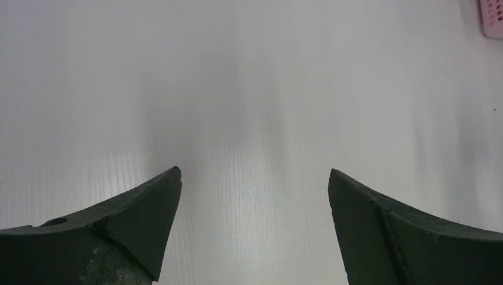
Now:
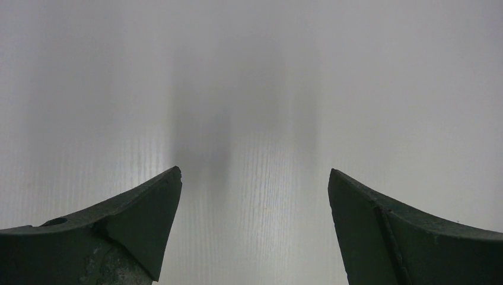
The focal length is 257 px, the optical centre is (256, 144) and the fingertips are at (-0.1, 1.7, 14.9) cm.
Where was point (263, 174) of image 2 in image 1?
[237, 179]
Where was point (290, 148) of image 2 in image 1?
[260, 153]
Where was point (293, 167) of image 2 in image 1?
[265, 171]
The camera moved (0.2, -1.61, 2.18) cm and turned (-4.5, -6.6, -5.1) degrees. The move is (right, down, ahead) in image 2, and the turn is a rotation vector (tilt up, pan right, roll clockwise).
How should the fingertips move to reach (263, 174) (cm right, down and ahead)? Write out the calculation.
Same point in image 1: (237, 179)
Lens distortion: small
Corrected for the turn = (237, 179) rotated by (4.5, 6.6, 5.1) degrees = (265, 158)
Shift in y = 158 - 174 = -16 px
Pixels from centre = 158 - 144 = 14 px
Depth = (focal length · move down - pixels from centre · move ahead) / shift = (257 · (-1.61) - 14 · 2.18) / (-16) = (-413.77 - 30.52) / (-16) = -444.29 / (-16) = 27.8 cm
Right of the camera = (x - centre x) · depth / focal length = (263 - 256) · 27.8 / 257 = 0.8 cm
Down from the camera = (y - centre y) · depth / focal length = (174 - 144) · 27.8 / 257 = 3.2 cm
From the fingertips = (right, down, depth) - fingertips = (0.8, 3.2, 27.8) - (-0.1, 1.7, 14.9) = (0.9, 1.5, 12.9) cm
Between the fingers? no
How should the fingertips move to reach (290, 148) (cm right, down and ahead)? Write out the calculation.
Same point in image 1: (260, 153)
Lens distortion: small
Corrected for the turn = (260, 153) rotated by (4.5, 6.6, 5.1) degrees = (290, 134)
Shift in y = 134 - 148 = -14 px
Pixels from centre = 134 - 144 = -10 px
Depth = (focal length · move down - pixels from centre · move ahead) / shift = (257 · (-1.61) - (-10) · 2.18) / (-14) = (-413.77 - (-21.8)) / (-14) = -391.97 / (-14) = 28.0 cm
Right of the camera = (x - centre x) · depth / focal length = (290 - 256) · 28.0 / 257 = 3.7 cm
Down from the camera = (y - centre y) · depth / focal length = (148 - 144) · 28.0 / 257 = 0.4 cm
From the fingertips = (right, down, depth) - fingertips = (3.7, 0.4, 28.0) - (-0.1, 1.7, 14.9) = (3.8, -1.3, 13.1) cm
Between the fingers? no
